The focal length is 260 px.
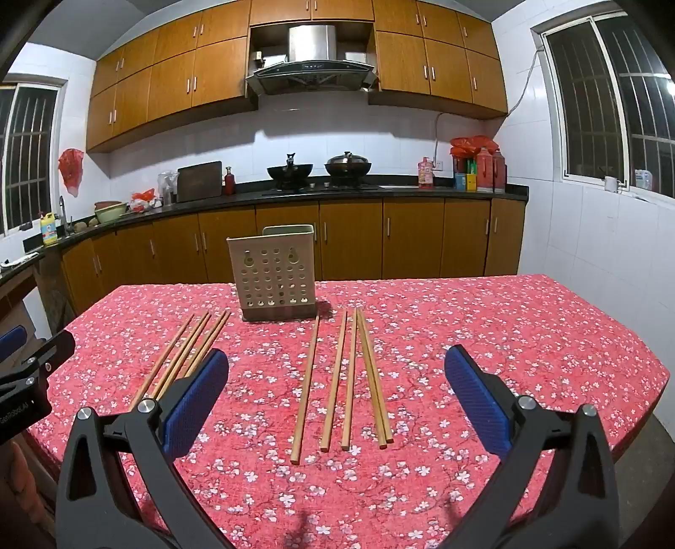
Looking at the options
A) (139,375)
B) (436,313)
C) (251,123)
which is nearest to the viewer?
(139,375)

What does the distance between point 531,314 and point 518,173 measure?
1822 mm

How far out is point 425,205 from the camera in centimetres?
153.1

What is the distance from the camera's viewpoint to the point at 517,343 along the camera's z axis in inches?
12.58

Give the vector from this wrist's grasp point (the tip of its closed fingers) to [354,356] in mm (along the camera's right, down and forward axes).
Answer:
(22, 70, 197)

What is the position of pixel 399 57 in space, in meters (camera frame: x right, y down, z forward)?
(0.442, -1.535, 1.330)

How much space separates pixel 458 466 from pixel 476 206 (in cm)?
173.7

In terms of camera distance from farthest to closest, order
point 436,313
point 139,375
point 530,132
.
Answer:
point 530,132 > point 436,313 > point 139,375

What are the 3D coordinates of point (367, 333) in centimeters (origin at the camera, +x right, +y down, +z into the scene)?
(4.5, 8.8, 37.9)

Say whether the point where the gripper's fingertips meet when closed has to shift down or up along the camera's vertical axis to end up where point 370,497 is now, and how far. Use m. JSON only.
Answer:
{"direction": "down", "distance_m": 0.142}

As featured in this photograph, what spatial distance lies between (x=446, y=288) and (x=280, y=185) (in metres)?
1.451

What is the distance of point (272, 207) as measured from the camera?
1464mm

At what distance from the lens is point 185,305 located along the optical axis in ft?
1.528

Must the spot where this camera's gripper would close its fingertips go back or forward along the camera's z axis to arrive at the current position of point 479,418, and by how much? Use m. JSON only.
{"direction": "back", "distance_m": 0.058}

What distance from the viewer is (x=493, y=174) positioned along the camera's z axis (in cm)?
166.9

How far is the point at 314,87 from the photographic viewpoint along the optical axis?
159.9cm

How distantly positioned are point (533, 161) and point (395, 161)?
112.5 cm

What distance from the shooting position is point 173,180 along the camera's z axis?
69.43 inches

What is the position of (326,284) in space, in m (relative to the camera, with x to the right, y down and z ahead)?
(-0.022, 0.021, 0.562)

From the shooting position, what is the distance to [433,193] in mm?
1511

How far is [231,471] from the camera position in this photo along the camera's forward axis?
0.167 meters

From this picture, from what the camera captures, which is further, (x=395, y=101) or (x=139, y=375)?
(x=395, y=101)

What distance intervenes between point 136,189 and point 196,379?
8.680 ft

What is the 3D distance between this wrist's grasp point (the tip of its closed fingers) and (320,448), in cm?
14.2

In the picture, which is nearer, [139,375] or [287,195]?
[139,375]

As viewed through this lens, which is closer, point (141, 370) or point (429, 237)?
point (141, 370)

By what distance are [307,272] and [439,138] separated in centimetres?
210.2
